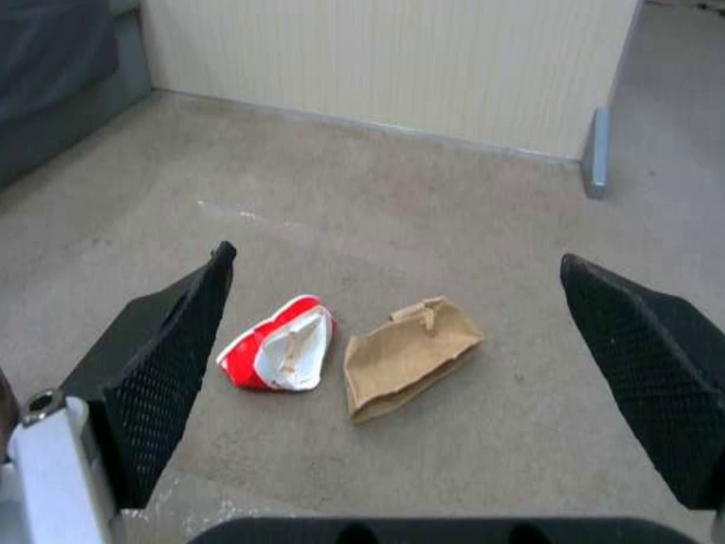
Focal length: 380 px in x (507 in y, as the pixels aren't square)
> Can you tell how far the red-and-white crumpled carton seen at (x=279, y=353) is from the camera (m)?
It's roughly 0.500 m from the lens.
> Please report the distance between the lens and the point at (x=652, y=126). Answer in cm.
About 120.1 cm.
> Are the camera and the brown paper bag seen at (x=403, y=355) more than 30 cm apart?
Yes
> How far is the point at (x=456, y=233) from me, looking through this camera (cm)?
Close to 77.3 cm.
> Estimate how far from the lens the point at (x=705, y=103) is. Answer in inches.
It's roughly 54.3 in from the lens.
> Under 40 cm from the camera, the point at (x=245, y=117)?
No
